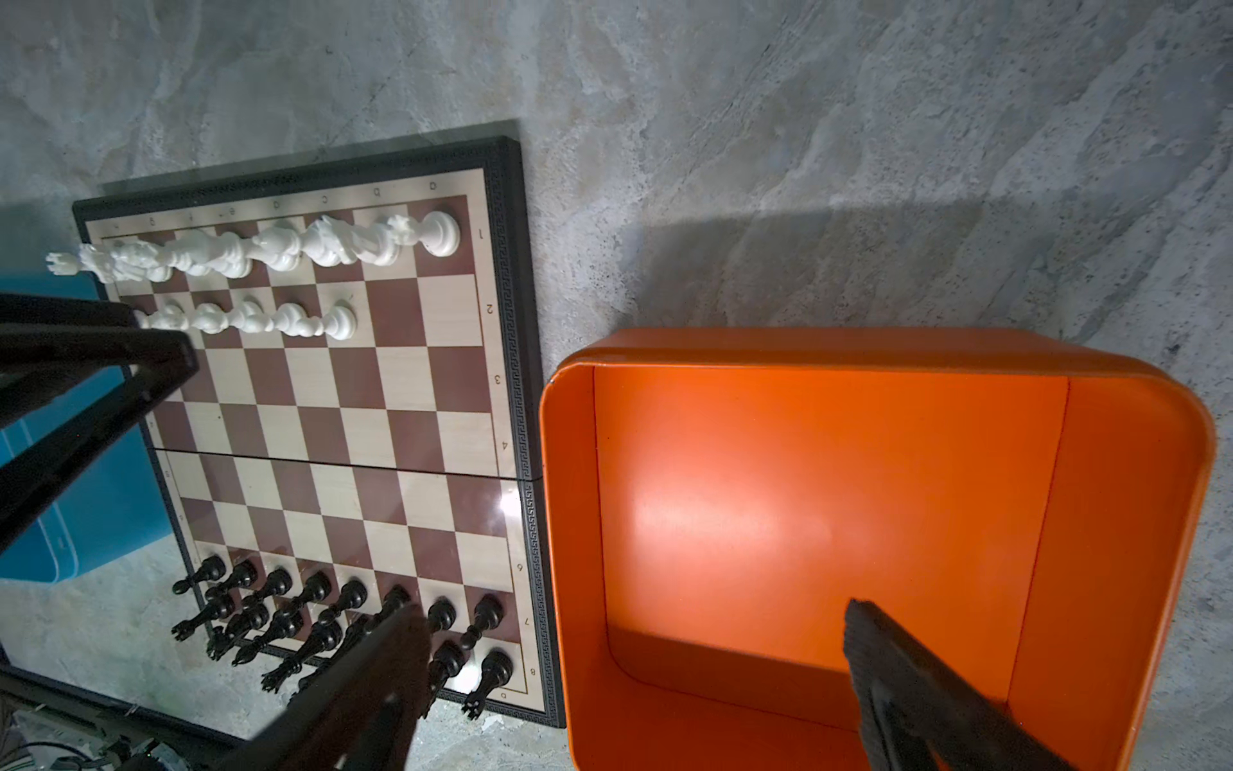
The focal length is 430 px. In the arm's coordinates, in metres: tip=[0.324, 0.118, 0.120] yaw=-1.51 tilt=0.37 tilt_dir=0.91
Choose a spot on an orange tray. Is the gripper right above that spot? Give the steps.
Orange tray: at (1101, 533)
Spot straight below the gripper: (697, 442)
Offset right in the image ≈ 0.132 m
Offset up in the image ≈ -0.005 m
Image right, in the arm's axes = (cos(yaw), sin(yaw)) = (cos(-1.51), sin(-1.51)) = (0.061, -0.998)
Image up, in the arm's axes = (-sin(yaw), cos(yaw)) = (0.998, 0.061)
Move = offset right * image right + offset up * image up = 0.132 * (0.061, -0.998) + (-0.005) * (0.998, 0.061) = (0.003, -0.132) m
Goal = tip + move = (0.324, 0.118) + (0.003, -0.132) = (0.327, -0.014) m
Distance to move = sqrt(0.003^2 + (-0.132)^2) = 0.132 m
Lined up (within 0.02 m)? 0.132 >= 0.02, so no
